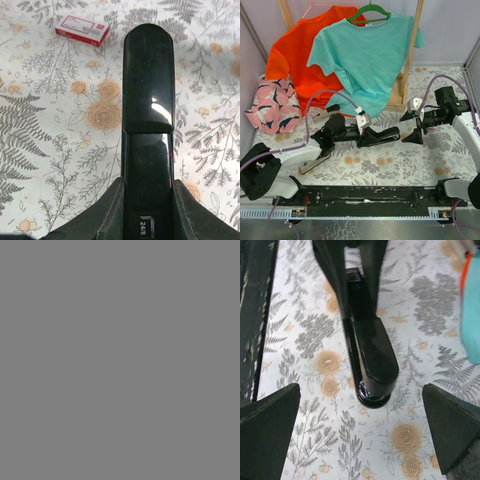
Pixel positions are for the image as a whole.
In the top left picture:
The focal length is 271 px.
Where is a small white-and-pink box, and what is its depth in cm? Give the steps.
Pixel: (83, 29)
Edge pixels: (60, 22), (106, 37)
Apparent span = sqrt((106 - 60)**2 + (37 - 22)**2) = 48 px
Real span ~ 7.2 cm
Depth = focal length * real span / apparent span = 271 * 7.2 / 48 = 40.6 cm
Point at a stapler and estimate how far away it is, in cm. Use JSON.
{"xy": [148, 108], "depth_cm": 13.5}
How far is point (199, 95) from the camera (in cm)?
37.1
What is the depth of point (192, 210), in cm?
9.7
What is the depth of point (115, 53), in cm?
39.1
